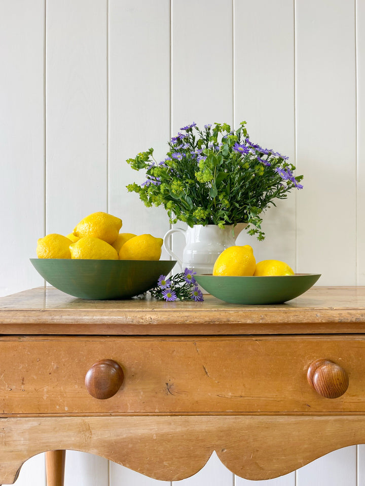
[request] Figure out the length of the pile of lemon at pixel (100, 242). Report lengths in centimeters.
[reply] 21.5 cm
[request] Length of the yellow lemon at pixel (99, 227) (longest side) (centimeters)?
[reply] 8.1 cm
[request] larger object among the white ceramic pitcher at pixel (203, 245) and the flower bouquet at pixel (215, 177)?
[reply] the flower bouquet
